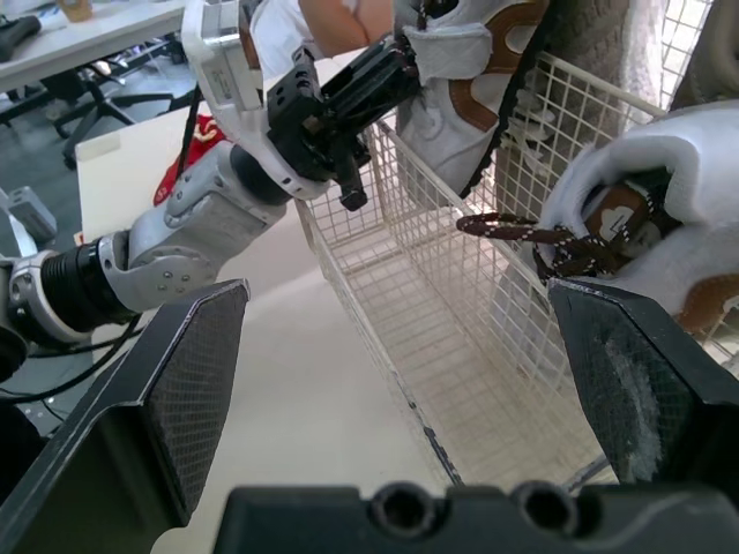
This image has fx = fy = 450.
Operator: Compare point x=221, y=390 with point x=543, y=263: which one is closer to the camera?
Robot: point x=221, y=390
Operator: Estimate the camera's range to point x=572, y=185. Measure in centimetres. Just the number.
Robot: 14.8
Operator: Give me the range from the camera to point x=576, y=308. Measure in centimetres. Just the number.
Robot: 9.1
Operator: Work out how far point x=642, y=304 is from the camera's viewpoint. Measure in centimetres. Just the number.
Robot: 7.6
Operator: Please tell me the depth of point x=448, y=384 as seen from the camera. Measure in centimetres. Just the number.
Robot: 31.6
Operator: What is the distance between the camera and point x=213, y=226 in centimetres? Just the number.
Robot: 27.1
